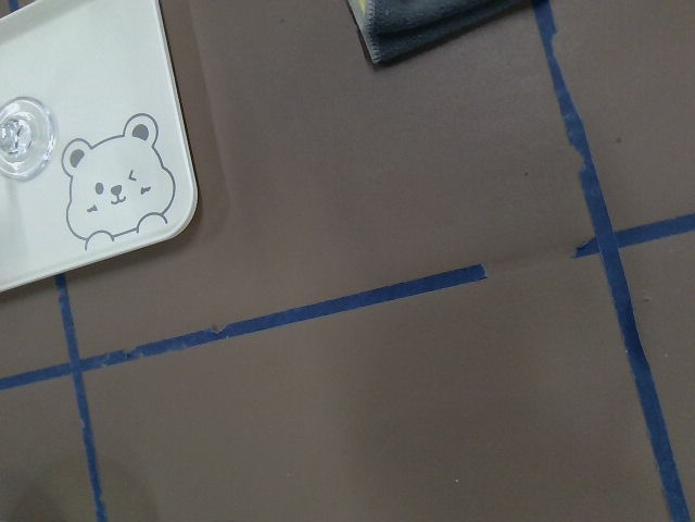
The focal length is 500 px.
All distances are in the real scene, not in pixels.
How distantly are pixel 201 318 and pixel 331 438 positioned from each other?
0.129m

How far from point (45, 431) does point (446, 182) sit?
1.231 feet

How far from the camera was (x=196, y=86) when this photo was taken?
38.1 cm

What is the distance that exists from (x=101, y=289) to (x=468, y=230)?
0.287m

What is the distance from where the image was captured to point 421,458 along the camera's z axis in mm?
324

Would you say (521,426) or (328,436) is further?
(328,436)

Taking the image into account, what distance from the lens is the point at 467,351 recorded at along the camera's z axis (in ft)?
1.045

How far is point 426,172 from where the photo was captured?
33.0cm

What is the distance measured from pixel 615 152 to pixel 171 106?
1.021 feet

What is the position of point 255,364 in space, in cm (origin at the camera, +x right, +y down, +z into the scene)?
(-6.7, 7.5, 35.9)

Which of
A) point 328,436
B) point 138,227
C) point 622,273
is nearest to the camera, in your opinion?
point 622,273

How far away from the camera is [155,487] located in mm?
378

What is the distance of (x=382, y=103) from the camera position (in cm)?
34.0

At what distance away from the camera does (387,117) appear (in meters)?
0.339

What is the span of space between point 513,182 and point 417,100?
0.083 metres

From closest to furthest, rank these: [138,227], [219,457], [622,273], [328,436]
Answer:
[622,273], [328,436], [219,457], [138,227]

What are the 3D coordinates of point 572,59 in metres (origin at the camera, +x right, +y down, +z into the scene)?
(0.137, -0.123, 0.308)

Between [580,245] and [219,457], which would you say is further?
[219,457]

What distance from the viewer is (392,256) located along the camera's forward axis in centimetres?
33.4

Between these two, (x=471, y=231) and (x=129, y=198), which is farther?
(x=129, y=198)

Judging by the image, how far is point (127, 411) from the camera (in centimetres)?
38.8

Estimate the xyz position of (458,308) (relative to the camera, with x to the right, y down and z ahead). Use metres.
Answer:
(0.070, 0.031, 0.321)

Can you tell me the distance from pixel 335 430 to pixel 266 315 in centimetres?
9.2
